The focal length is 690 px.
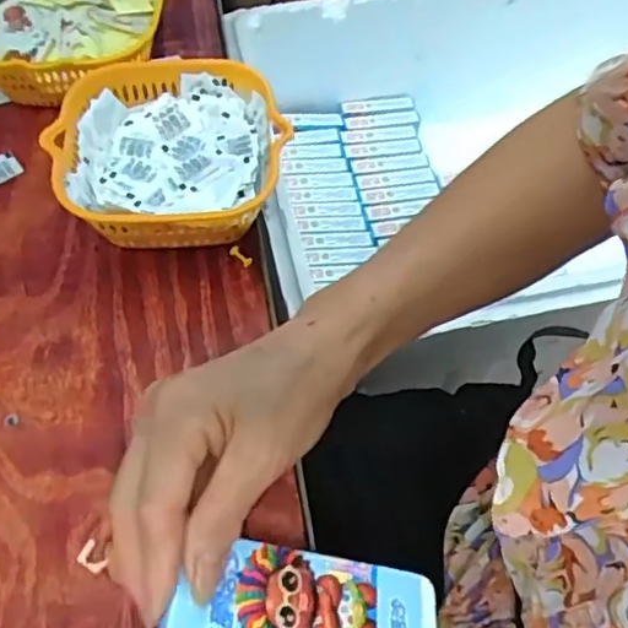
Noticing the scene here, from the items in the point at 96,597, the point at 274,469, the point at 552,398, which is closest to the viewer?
the point at 552,398

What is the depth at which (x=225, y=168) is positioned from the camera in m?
0.443

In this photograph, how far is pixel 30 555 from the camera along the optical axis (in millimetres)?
353

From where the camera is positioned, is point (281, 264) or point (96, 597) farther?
point (281, 264)

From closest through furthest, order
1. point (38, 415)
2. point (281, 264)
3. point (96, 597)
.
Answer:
point (96, 597) < point (38, 415) < point (281, 264)

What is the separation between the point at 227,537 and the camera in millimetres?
275

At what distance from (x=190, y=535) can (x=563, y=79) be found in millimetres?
762

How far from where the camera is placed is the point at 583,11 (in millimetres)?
779

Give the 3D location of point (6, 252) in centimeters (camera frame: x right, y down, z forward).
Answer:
(-20.2, -4.1, 44.4)

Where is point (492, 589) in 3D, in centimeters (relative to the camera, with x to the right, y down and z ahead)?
(9.2, 14.3, 36.0)

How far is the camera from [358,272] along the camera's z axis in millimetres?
345

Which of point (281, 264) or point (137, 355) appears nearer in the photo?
point (137, 355)

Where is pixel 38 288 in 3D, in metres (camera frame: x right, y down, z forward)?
(-0.180, -0.016, 0.443)

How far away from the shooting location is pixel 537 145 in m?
0.358

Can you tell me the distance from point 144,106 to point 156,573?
0.325 m

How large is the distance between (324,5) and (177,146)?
346 mm

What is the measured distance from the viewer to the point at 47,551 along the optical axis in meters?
0.355

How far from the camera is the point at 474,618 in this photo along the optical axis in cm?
36.0

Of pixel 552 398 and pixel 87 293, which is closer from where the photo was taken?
pixel 552 398

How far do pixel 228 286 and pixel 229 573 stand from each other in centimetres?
20.3

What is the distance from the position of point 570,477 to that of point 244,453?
121 mm

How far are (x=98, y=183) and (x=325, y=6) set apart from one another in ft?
1.280

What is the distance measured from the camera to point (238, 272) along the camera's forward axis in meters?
0.448
